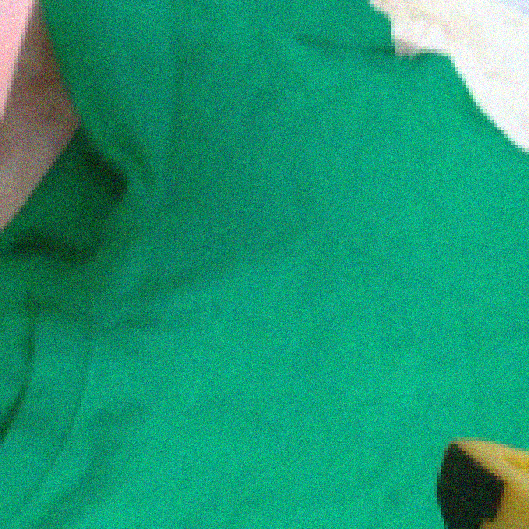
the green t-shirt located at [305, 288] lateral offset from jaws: right by 4.9 cm
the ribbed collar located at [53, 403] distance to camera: 18.4 cm
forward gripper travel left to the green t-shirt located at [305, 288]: 13.7 cm
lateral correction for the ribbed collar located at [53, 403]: left by 5.4 cm
